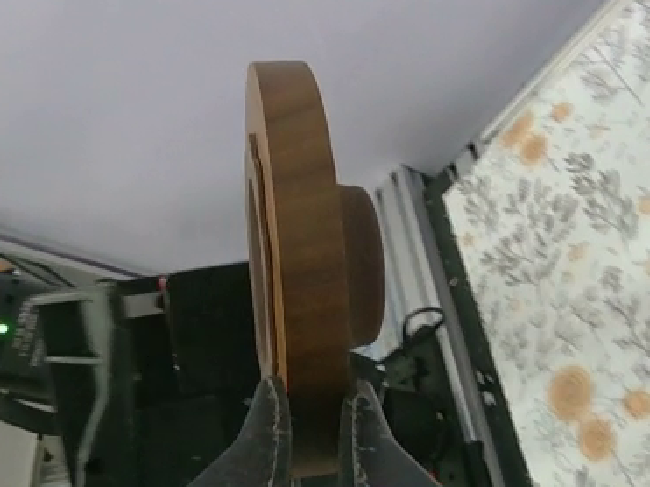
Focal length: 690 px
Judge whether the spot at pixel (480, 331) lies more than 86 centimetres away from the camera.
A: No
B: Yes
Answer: A
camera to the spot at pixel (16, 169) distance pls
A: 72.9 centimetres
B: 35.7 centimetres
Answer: A
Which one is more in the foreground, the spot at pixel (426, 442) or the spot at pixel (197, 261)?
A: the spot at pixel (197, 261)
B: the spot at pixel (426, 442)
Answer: B
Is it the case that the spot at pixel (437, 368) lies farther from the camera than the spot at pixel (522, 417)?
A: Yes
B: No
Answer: A
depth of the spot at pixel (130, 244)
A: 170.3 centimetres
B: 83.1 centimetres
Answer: B
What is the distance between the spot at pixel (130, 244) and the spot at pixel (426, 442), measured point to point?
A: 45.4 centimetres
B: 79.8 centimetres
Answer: A
